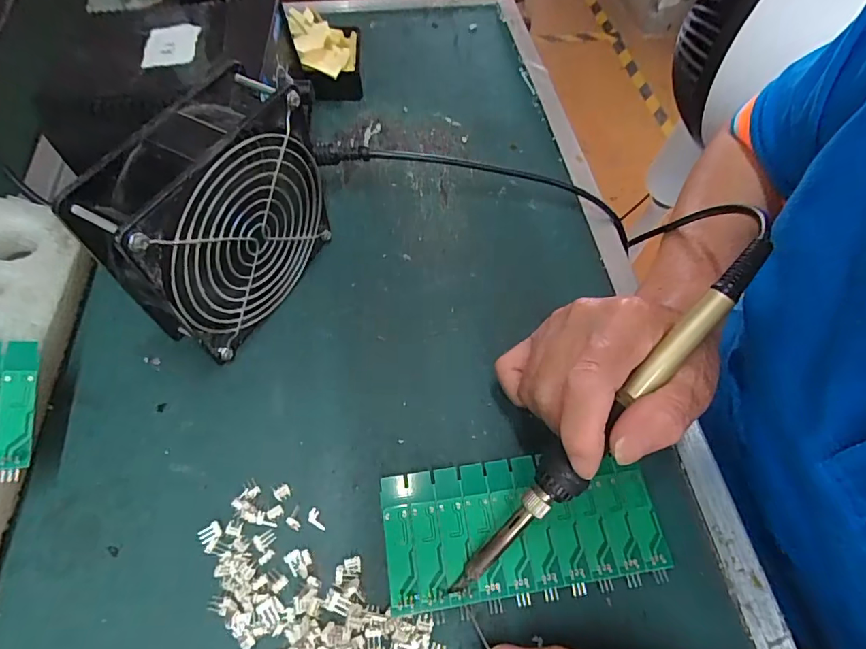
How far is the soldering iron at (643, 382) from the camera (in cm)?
21.5
